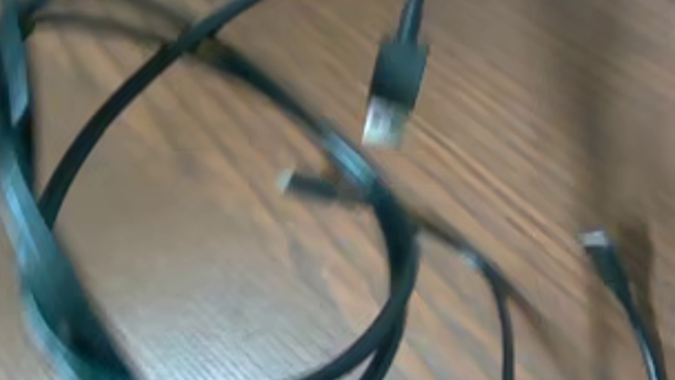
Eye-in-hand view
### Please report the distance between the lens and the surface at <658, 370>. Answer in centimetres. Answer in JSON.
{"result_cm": 29.9}

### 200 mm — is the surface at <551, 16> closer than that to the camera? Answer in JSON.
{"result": false}

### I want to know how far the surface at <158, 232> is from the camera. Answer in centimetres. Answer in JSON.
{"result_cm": 36.2}

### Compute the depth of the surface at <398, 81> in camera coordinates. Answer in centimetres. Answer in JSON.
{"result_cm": 34.8}

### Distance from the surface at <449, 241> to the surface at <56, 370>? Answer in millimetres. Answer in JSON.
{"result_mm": 208}

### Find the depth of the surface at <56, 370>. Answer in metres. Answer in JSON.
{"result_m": 0.354}

